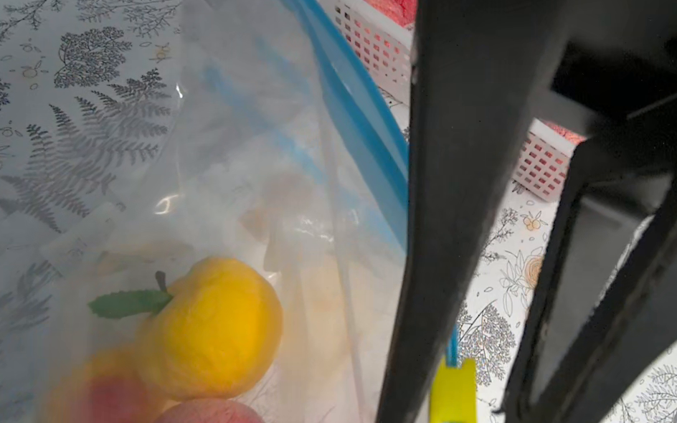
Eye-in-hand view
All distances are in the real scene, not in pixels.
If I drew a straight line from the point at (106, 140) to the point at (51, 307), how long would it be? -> Roughly 131 millimeters
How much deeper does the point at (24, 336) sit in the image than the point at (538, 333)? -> Roughly 274 millimeters
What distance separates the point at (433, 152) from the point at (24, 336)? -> Roughly 368 millimeters
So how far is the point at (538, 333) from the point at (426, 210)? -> Roughly 37 millimeters
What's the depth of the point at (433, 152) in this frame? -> Roughly 65 millimeters
